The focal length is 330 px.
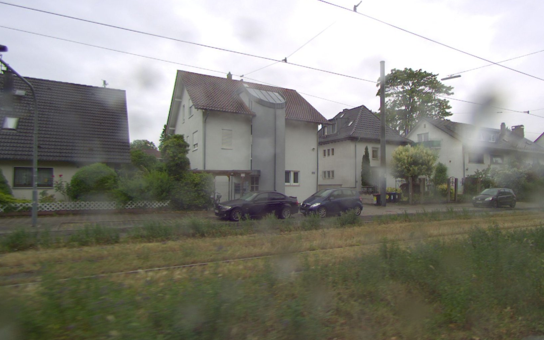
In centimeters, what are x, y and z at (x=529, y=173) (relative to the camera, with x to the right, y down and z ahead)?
(3042, 41, 3731)

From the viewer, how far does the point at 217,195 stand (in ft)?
83.1

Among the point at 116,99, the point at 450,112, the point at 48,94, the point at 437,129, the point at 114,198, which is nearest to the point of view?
the point at 114,198

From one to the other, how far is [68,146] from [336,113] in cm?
3097

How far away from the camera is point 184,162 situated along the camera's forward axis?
756 inches

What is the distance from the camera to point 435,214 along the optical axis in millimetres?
15098

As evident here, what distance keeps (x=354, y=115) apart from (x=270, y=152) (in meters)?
16.2

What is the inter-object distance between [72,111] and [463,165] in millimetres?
40330

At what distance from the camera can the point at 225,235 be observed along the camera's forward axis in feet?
31.2

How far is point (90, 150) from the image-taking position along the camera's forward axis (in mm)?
21766

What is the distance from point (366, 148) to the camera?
3596 centimetres

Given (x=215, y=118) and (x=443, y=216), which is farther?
(x=215, y=118)

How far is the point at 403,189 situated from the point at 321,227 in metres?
26.8

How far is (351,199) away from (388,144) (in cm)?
2073

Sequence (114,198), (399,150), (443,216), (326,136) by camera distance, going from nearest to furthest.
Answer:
1. (443,216)
2. (114,198)
3. (399,150)
4. (326,136)

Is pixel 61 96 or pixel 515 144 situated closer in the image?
pixel 61 96

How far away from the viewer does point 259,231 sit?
35.0 feet

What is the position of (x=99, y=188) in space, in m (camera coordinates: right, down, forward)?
(-10.04, 1.07, 19.84)

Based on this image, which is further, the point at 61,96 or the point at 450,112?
the point at 450,112

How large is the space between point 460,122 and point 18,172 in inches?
1961

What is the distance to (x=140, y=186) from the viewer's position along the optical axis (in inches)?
711

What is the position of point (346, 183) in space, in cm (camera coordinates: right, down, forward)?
(808, 135, 3508)

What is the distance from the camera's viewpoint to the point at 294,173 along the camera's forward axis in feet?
95.6
